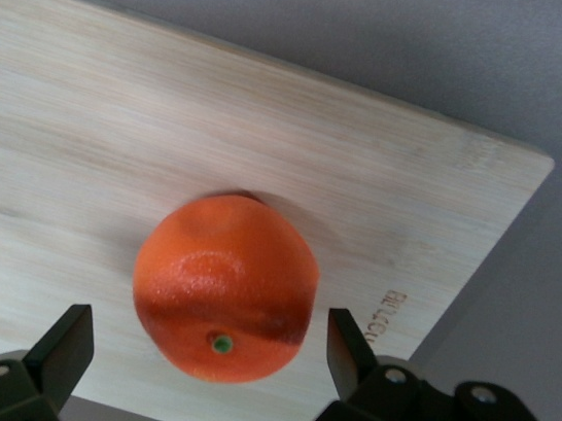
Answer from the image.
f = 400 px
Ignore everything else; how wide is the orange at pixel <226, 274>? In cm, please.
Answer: Roughly 7 centimeters
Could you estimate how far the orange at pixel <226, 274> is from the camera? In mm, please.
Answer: Roughly 138 millimeters
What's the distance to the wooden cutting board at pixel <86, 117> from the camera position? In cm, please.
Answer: Roughly 17 centimeters
